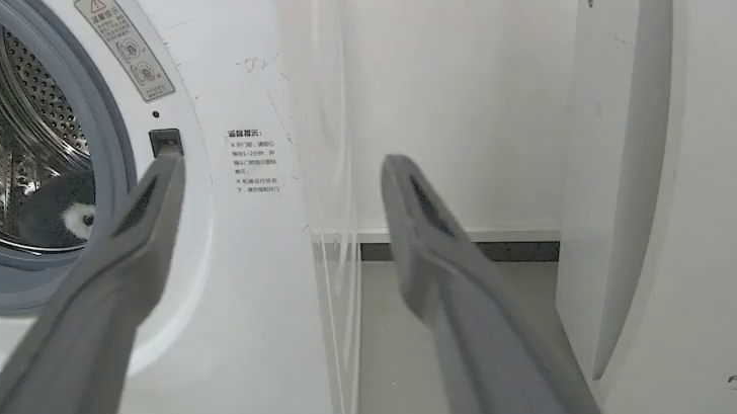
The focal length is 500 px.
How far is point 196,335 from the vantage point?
1.325 feet

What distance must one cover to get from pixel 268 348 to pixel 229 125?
0.193 m

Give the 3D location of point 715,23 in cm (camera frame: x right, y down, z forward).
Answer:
(28.1, -15.1, 43.9)

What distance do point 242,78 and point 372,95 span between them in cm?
55.3

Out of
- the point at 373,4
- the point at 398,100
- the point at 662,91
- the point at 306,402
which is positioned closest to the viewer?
the point at 306,402

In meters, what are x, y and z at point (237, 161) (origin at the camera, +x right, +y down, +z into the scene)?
(-0.087, -0.030, 0.322)

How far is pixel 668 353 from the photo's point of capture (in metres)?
0.625

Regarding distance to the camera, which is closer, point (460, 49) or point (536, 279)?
point (460, 49)

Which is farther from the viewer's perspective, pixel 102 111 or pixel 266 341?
pixel 266 341

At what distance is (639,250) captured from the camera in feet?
1.968

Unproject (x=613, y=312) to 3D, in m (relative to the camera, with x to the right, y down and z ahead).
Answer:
(0.278, 0.118, 0.650)

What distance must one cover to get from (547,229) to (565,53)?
311mm

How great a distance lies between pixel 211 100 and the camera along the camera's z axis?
0.301 metres

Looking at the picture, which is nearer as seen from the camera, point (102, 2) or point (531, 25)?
point (102, 2)

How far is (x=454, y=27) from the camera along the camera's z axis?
77.7 centimetres

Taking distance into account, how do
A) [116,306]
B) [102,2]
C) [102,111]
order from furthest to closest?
[102,111], [102,2], [116,306]

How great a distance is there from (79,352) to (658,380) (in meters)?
0.712

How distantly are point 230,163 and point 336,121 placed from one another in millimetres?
296

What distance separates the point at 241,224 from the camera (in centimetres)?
34.8

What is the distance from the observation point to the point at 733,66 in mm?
454

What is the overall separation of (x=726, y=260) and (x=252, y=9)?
1.697 feet

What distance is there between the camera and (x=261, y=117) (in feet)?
1.008

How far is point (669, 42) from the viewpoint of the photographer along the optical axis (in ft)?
1.561
